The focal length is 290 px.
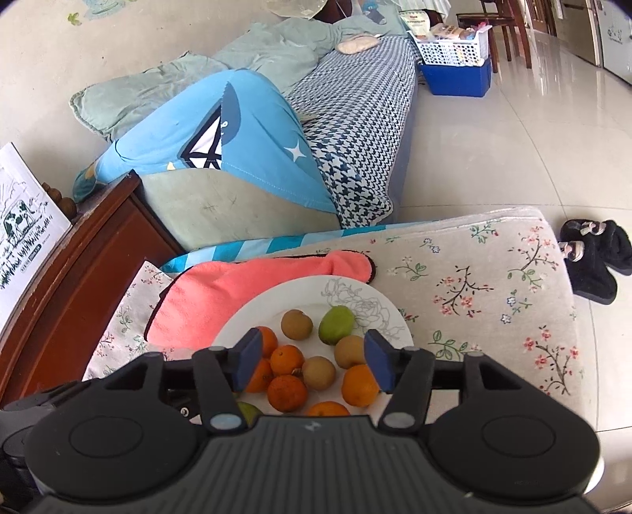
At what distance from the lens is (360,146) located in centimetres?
53.4

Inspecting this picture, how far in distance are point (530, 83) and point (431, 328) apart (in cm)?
193.9

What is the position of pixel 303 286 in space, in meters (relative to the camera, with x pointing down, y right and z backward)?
(0.022, -0.008, -0.305)

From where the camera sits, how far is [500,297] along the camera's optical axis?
22.2 cm

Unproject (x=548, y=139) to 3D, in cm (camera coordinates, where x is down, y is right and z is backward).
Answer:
(-49.9, 93.7, -79.4)

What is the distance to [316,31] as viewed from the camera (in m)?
1.27

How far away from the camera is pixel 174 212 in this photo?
470 millimetres

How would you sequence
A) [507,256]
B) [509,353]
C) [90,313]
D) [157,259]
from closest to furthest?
[509,353] < [507,256] < [90,313] < [157,259]

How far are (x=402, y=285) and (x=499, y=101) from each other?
148.1 cm

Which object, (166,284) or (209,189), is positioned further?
(166,284)

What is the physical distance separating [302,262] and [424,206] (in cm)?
62.8

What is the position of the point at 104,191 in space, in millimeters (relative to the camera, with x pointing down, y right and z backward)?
(-137, -383, -432)

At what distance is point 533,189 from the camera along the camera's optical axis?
68.7 centimetres

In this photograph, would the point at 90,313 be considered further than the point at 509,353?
Yes

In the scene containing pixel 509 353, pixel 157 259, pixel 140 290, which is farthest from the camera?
pixel 157 259

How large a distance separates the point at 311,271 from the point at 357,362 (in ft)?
0.42

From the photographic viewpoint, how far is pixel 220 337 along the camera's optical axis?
0.981 feet

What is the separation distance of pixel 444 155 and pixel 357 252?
2.912 ft

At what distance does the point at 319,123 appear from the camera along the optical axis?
0.51 meters

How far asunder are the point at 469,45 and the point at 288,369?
1590mm

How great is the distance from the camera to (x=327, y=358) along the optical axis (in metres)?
0.25

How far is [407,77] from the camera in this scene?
1029 millimetres

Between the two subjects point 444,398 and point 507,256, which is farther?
point 507,256
